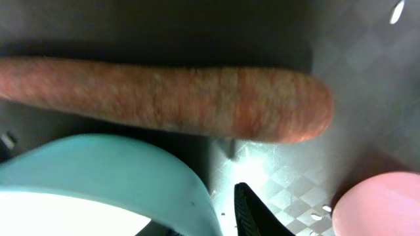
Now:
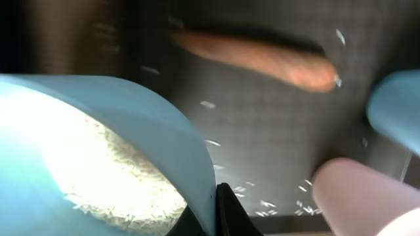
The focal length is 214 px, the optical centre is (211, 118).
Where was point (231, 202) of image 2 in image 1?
on the gripper
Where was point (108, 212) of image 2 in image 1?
out of view
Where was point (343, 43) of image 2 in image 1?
out of view
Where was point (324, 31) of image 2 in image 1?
out of view
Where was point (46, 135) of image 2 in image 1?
out of view
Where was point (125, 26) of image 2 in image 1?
out of view
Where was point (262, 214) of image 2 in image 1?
out of view
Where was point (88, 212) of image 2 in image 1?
out of view
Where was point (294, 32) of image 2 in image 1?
out of view
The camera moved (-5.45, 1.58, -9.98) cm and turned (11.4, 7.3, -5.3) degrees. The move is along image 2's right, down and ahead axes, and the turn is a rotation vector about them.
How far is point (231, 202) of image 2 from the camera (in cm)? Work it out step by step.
In image 1: it moves with the camera, so can't triangulate
Depth by eye ≈ 7.2 cm
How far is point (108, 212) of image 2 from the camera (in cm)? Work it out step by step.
In image 1: out of view, so can't triangulate
Depth by eye ≈ 11.8 cm
